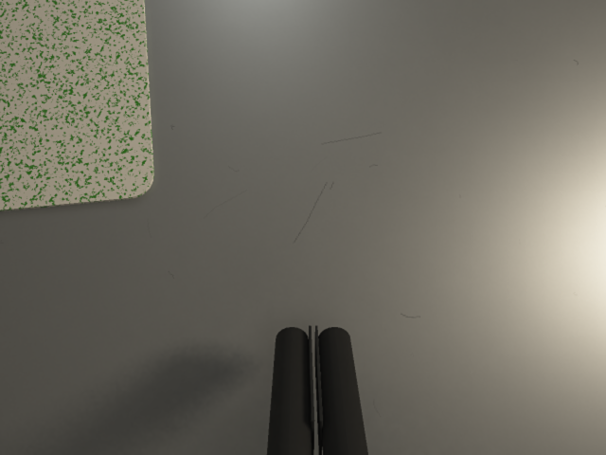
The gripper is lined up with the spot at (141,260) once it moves 56 millimeters left and 10 millimeters up.
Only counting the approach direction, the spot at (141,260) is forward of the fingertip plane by 30 millimeters.
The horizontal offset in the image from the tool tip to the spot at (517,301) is 72 millimeters right.
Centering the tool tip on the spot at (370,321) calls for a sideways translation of 20 millimeters right.
